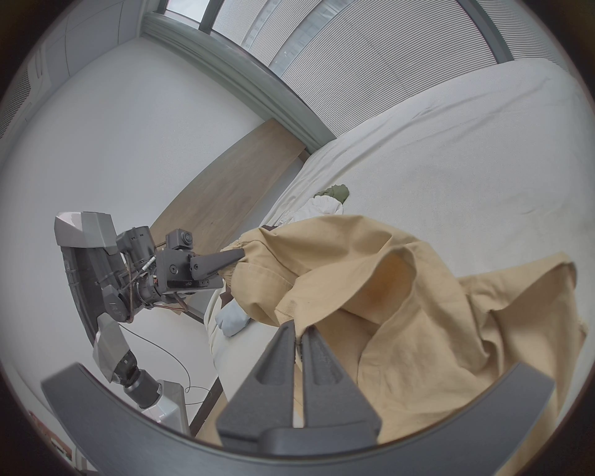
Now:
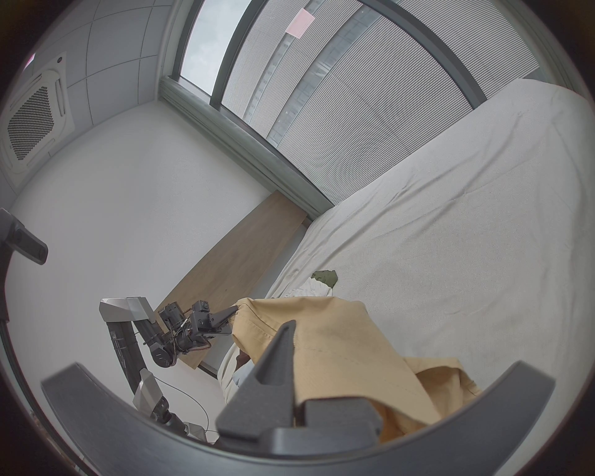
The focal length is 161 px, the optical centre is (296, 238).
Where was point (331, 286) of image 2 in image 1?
[341, 201]
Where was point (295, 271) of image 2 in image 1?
[292, 199]
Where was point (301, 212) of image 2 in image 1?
[299, 143]
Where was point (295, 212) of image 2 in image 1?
[292, 143]
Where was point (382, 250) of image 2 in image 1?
[409, 157]
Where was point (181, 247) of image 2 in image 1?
[161, 178]
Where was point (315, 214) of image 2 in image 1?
[315, 147]
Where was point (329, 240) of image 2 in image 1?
[334, 163]
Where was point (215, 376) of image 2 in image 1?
[201, 321]
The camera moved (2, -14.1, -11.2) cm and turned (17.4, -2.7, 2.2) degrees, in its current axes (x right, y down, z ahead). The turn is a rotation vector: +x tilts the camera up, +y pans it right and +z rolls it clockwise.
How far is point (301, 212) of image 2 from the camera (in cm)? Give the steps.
Match in image 1: (299, 143)
Lens distortion: too large to triangulate
Estimated depth ≈ 153.9 cm
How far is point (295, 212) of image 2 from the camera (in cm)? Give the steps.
Match in image 1: (292, 143)
Lens distortion: too large to triangulate
Estimated depth ≈ 149.6 cm
